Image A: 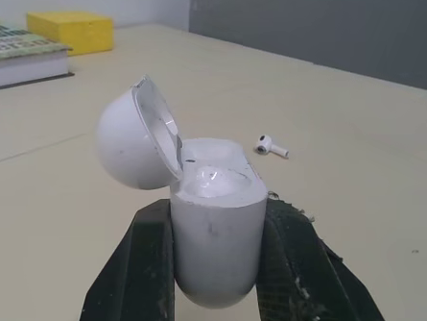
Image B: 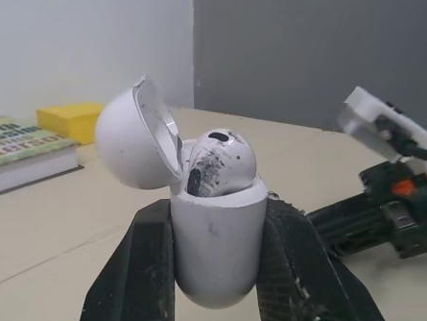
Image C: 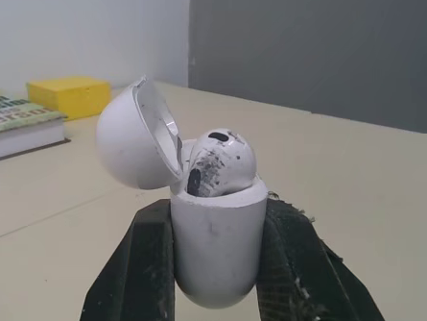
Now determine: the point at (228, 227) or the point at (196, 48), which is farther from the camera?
The point at (196, 48)
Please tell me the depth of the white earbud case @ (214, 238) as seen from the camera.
About 0.073 m
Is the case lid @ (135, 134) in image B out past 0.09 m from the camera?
Nope
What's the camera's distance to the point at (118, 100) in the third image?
About 0.073 m
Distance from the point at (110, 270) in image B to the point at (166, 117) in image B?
About 0.033 m
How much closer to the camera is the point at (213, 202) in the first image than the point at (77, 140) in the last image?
0.400 m
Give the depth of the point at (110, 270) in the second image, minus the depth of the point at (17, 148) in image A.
-0.223 m
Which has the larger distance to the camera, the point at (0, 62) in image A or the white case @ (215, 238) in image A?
The point at (0, 62) in image A
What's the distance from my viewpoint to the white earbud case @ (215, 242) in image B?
About 0.074 m
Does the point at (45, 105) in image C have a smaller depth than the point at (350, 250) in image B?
Nope
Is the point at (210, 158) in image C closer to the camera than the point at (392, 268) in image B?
Yep
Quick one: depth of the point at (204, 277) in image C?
About 0.076 m
